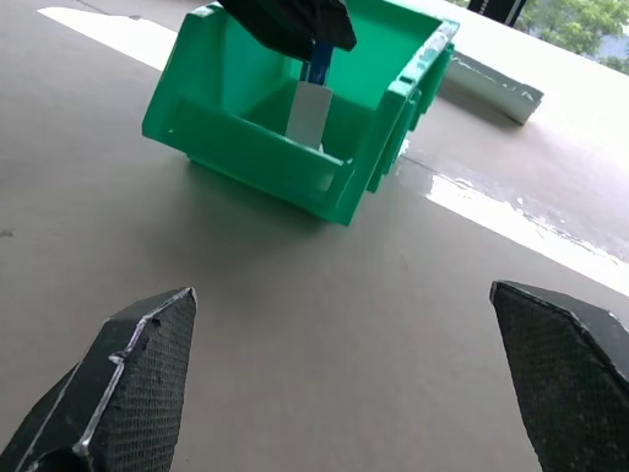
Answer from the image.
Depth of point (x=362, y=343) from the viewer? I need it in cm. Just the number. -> 21.9
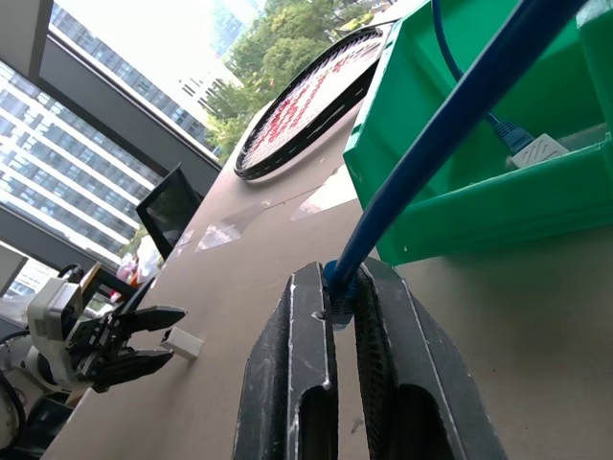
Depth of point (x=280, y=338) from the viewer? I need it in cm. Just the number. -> 6.8
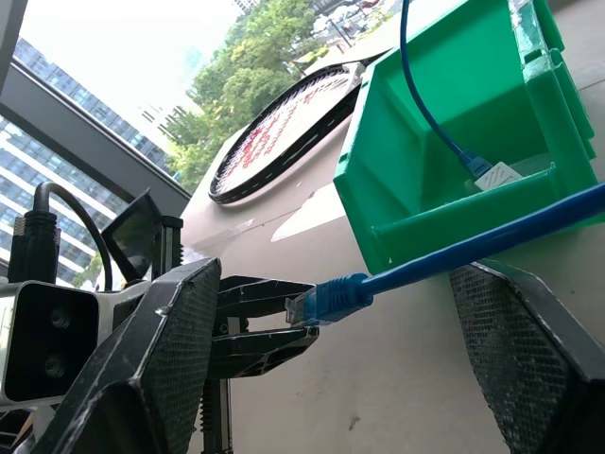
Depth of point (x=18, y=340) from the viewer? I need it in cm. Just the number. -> 13.0
